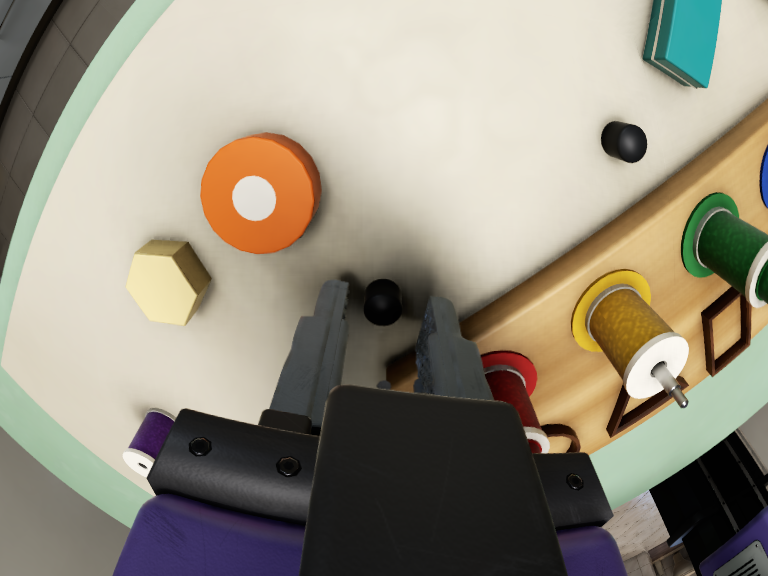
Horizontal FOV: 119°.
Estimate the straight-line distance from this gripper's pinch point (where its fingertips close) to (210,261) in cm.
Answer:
8.8

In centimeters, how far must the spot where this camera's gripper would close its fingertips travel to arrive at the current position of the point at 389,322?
0.6

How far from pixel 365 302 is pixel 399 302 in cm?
1.5

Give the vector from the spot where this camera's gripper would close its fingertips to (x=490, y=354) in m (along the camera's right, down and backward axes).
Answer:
(0.049, 0.019, -0.006)

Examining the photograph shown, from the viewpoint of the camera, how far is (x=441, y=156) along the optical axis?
0.143 m

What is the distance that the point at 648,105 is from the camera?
12.5 cm

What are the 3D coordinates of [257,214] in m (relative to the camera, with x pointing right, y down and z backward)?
(-0.049, -0.029, -0.136)

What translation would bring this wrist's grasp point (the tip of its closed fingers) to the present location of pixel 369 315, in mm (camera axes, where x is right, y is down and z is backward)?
(-6, 0, -3)

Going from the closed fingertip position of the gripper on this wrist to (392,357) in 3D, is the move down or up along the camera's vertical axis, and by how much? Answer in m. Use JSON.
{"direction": "down", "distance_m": 0.024}

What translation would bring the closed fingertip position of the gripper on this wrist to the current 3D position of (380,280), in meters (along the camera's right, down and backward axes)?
(-0.002, -0.016, -0.011)

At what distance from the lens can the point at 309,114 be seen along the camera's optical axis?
0.134 metres

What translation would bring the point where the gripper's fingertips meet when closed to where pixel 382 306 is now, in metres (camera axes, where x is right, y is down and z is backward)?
(-0.001, -0.004, 0.001)

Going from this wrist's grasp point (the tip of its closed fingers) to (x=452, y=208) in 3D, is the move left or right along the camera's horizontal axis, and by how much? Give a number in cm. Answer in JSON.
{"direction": "right", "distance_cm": 2.9}

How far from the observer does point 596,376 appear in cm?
17.5

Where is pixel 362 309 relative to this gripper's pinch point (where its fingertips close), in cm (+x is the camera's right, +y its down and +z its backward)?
(-1.0, -0.2, -2.0)

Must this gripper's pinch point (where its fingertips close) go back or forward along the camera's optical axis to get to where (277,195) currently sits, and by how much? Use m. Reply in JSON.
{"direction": "back", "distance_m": 0.025}

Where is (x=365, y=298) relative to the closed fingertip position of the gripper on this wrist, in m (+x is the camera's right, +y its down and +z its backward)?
(-0.008, -0.007, -0.006)

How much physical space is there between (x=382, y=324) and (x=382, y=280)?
0.020 meters

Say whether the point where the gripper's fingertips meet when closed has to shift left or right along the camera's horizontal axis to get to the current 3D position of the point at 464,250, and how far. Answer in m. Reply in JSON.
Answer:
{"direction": "right", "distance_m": 0.036}
